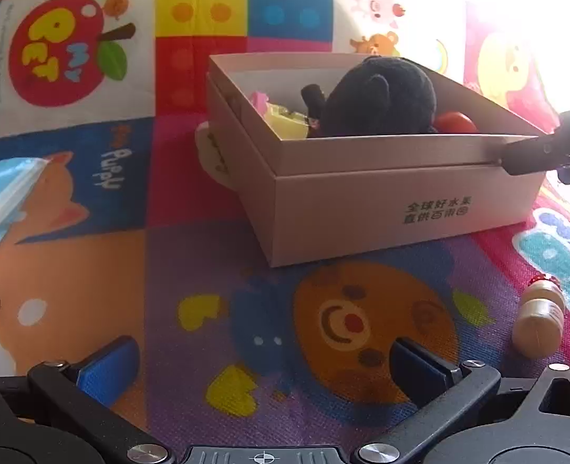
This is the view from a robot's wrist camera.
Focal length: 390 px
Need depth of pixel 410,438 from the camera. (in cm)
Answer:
About 6.5 centimetres.
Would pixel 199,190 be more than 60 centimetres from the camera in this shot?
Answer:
No.
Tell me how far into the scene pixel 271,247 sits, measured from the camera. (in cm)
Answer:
About 19.4 centimetres.
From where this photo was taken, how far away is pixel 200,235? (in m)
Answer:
About 0.218 metres.
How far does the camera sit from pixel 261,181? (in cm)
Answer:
About 18.9 centimetres.
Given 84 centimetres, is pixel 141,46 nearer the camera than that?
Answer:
Yes.
